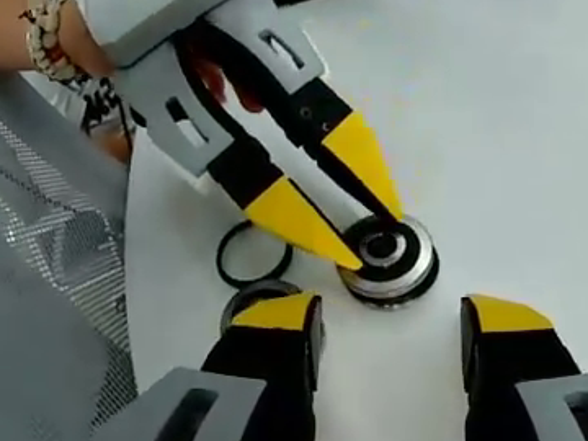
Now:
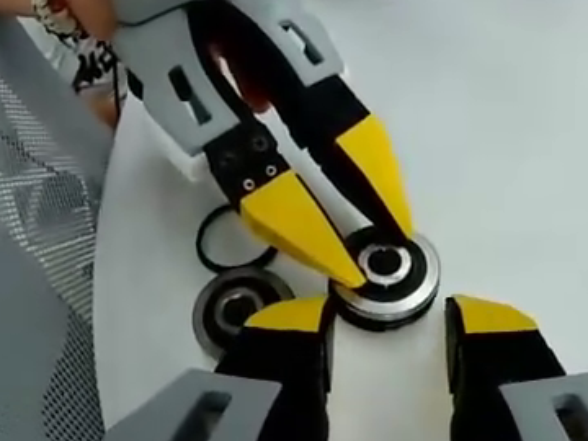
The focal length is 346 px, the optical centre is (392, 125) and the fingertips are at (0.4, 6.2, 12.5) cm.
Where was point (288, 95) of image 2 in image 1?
[277, 104]
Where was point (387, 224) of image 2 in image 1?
[380, 211]
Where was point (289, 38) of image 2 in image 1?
[271, 48]
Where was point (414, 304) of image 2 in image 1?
[412, 279]
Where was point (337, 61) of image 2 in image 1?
[317, 64]
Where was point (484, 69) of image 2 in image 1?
[473, 59]
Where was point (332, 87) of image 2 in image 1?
[315, 90]
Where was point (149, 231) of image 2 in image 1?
[174, 255]
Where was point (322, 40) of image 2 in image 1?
[302, 45]
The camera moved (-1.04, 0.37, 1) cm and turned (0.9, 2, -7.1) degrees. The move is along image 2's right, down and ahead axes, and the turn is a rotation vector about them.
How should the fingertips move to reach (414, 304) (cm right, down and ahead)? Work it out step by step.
Match in image 1: (412, 279)
Lens distortion: too large to triangulate
Depth ≈ 11.2 cm
Right of the camera ≈ 0.8 cm
Down from the camera ≈ 6.4 cm
From the fingertips = (right, down, depth) - fingertips = (0.8, 6.4, 11.2) - (0.4, 6.2, 12.5) = (0.4, 0.2, -1.3) cm
Between the fingers? yes
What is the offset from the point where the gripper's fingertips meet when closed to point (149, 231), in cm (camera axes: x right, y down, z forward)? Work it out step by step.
Match in image 1: (174, 255)
Lens distortion: too large to triangulate
Depth ≈ 14.5 cm
Right of the camera ≈ -12.9 cm
Down from the camera ≈ 5.7 cm
From the fingertips = (right, down, depth) - fingertips = (-12.9, 5.7, 14.5) - (0.4, 6.2, 12.5) = (-13.3, -0.5, 2.0) cm
Between the fingers? no
